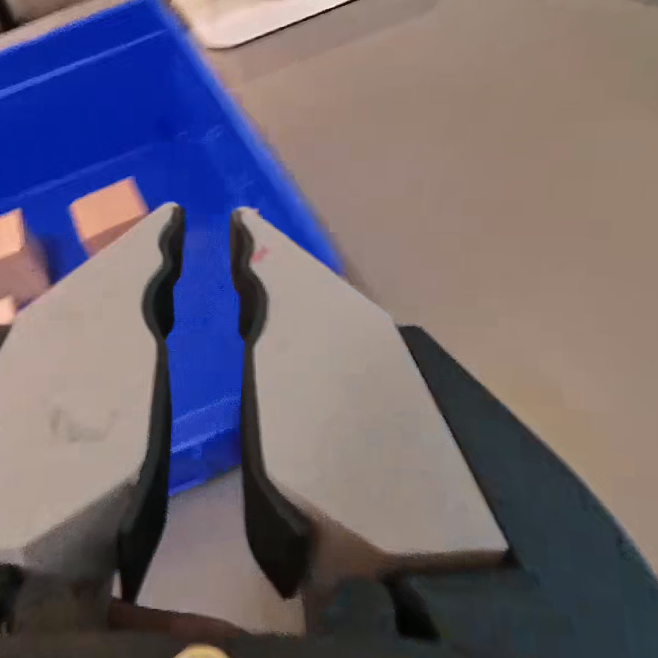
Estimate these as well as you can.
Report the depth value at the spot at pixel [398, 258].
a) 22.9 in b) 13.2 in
b)
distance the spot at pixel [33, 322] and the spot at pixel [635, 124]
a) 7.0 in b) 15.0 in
b)
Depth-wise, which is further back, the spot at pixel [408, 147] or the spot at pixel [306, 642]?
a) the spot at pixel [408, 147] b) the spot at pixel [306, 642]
a)
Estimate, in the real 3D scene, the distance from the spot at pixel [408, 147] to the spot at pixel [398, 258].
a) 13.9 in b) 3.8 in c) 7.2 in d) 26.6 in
b)
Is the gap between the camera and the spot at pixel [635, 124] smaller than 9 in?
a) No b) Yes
a)
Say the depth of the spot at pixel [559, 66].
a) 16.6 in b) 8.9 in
a)
